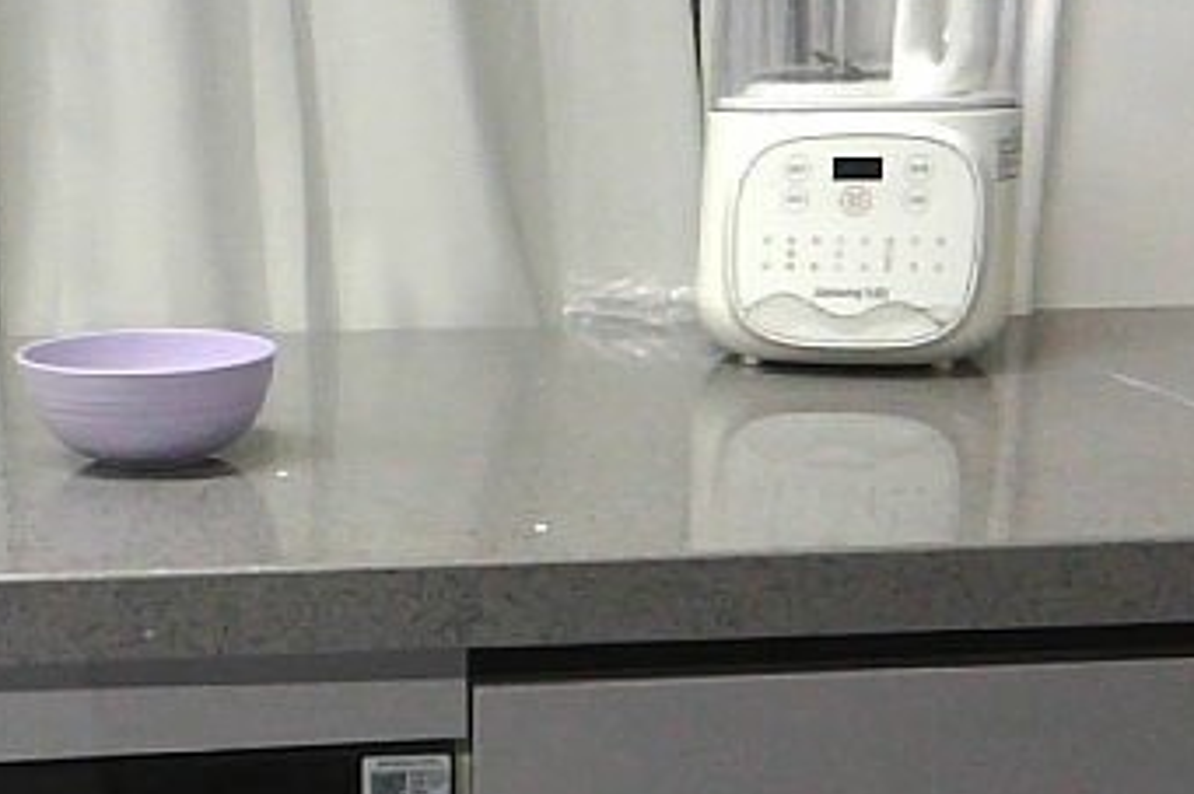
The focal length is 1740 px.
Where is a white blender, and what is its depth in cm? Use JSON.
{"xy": [859, 204], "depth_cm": 107.6}
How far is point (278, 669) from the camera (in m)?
0.749
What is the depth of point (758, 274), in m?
1.108
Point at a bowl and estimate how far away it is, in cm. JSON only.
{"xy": [127, 397], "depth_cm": 84.4}
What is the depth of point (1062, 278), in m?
1.378
